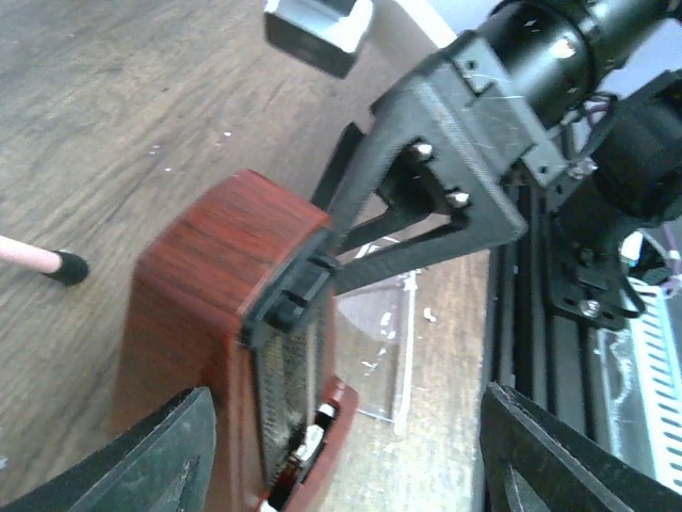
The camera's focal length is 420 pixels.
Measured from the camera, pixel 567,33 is 165 mm away.
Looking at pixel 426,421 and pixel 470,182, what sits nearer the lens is pixel 470,182.
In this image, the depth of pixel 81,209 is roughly 312 mm.
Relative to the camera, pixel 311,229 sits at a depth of 108 mm.
